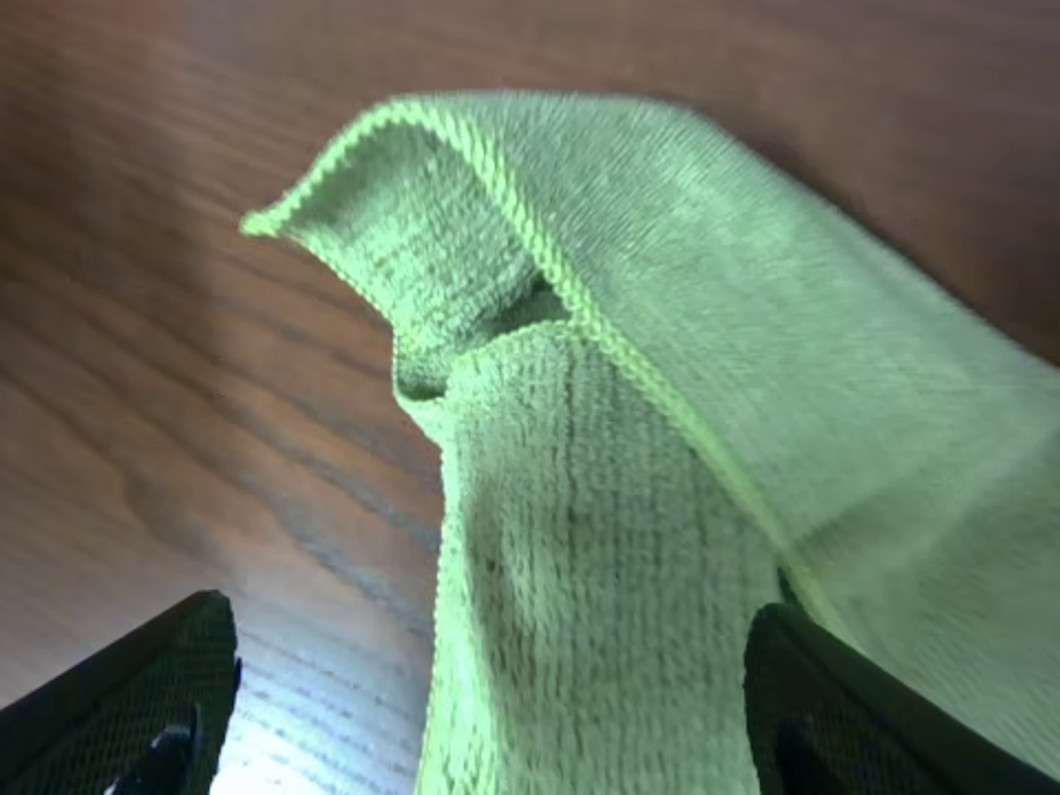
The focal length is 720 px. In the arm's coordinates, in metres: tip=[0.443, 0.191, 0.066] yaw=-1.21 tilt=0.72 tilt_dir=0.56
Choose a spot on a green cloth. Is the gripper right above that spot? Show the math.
Green cloth: at (718, 405)
Going straight down, the gripper lands at: (519, 642)
Gap right in the image ≈ 0.037 m
Gap up in the image ≈ 0.041 m
Image right, in the arm's axes = (cos(yaw), sin(yaw)) = (cos(-1.21), sin(-1.21)) = (0.353, -0.936)
Image up, in the arm's axes = (-sin(yaw), cos(yaw)) = (0.936, 0.353)
Move = gap right × image right + gap up × image up = 0.037 × (0.353, -0.936) + 0.041 × (0.936, 0.353) = (0.051, -0.020) m
New position = tip + move = (0.443, 0.191) + (0.051, -0.020) = (0.494, 0.171) m
Distance to move = √(0.051² + (-0.020)²) = 0.055 m
Lined up (within 0.02 m)? 0.055 ≥ 0.02, so no
